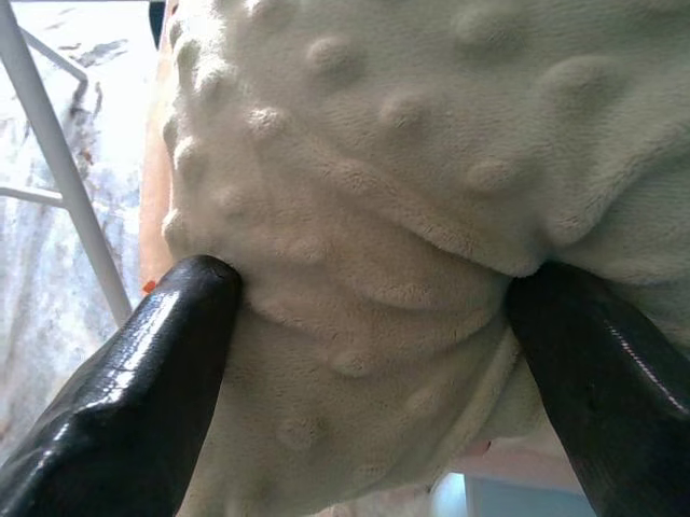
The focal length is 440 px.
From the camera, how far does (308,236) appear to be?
84 millimetres

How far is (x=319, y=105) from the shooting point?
0.253 ft

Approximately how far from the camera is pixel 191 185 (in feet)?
0.314

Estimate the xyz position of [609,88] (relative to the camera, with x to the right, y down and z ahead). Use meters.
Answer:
(0.041, -0.026, 0.067)

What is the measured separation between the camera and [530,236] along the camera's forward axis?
7.9 centimetres

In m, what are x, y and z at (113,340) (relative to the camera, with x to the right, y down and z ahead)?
(-0.036, 0.013, 0.067)

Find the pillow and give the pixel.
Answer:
(431, 162)

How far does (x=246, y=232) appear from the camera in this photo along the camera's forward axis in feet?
0.294

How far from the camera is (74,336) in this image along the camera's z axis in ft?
1.918

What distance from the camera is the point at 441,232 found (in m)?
0.078

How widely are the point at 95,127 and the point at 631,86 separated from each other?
89.9cm

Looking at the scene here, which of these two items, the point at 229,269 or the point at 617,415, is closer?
the point at 617,415

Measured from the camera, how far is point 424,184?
7.6 cm

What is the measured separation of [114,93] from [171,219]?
869 millimetres

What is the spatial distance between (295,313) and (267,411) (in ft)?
0.075

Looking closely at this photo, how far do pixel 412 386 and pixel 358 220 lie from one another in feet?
0.122

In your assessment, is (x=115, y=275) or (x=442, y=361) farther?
(x=115, y=275)

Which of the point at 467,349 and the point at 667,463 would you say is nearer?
the point at 667,463
